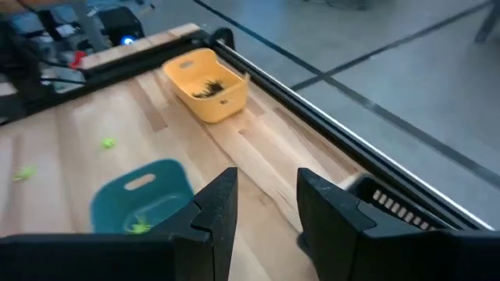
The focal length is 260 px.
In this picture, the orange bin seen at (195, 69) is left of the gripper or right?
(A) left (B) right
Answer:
A
